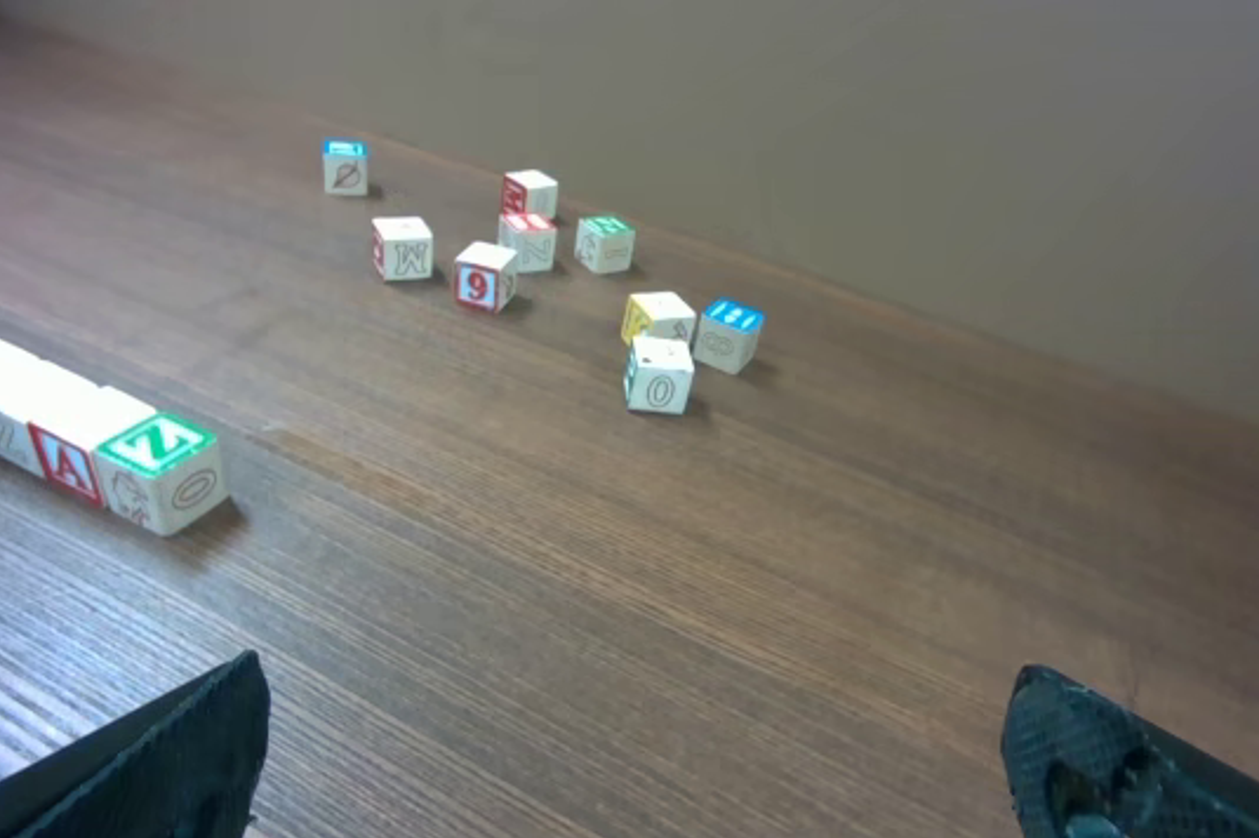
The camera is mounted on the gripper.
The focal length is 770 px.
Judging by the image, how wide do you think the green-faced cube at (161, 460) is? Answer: 4.4 cm.
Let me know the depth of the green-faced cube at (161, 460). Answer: 27.3 cm.
